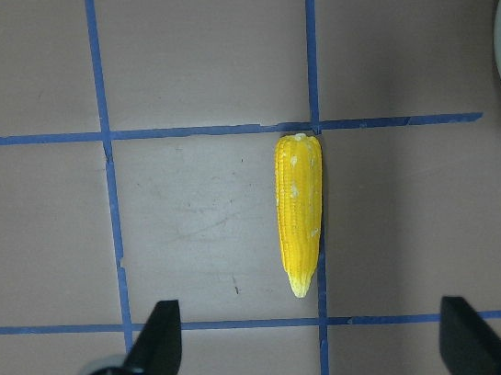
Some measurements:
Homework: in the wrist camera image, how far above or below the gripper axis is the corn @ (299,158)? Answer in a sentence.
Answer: Relative to where the jaws point in the wrist view, the corn @ (299,158) is 2.6 cm up.
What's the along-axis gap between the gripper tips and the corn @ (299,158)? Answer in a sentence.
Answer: Counting only the direction the gripper points, the corn @ (299,158) is ahead of the jaw tips by 27.5 cm.
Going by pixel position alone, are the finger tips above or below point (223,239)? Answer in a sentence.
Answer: The finger tips appear below point (223,239) in the camera image.
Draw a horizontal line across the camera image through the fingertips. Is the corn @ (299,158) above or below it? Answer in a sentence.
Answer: The corn @ (299,158) appears above the fingertips in the camera image.
